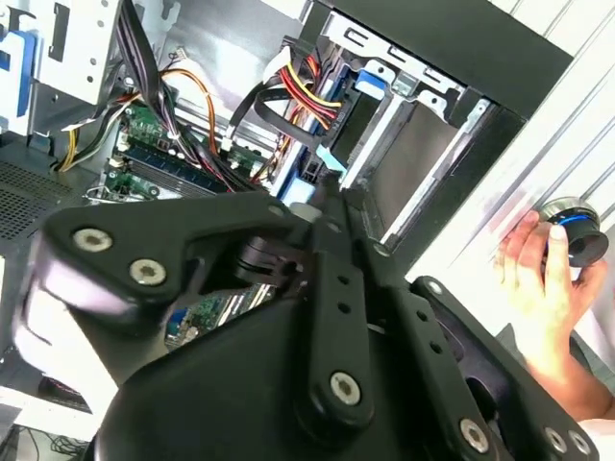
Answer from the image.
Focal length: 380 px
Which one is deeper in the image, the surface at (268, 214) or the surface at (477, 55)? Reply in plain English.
The surface at (477, 55) is farther.
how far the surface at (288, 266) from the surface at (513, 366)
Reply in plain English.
Around 66 millimeters, point to point.
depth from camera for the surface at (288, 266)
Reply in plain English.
The depth is 116 millimeters.
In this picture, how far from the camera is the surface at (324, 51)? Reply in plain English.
Maybe 301 millimeters.
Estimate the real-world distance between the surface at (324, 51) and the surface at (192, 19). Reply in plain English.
About 127 millimeters, straight-line.
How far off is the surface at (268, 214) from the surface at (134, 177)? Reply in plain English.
About 333 millimeters apart.
